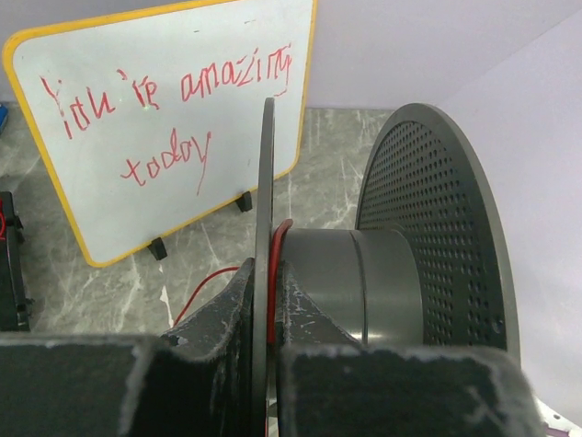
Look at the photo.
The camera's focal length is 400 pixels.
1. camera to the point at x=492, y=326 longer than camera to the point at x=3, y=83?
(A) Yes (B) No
(B)
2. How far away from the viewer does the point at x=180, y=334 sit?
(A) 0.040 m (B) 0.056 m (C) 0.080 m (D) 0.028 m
(C)
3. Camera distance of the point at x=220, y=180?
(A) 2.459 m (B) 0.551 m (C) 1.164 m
(B)
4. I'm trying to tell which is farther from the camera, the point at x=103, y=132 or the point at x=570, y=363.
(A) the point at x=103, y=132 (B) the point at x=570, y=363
(B)
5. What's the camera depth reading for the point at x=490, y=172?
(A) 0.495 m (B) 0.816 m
(B)
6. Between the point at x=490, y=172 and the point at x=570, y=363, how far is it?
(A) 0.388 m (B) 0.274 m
(A)
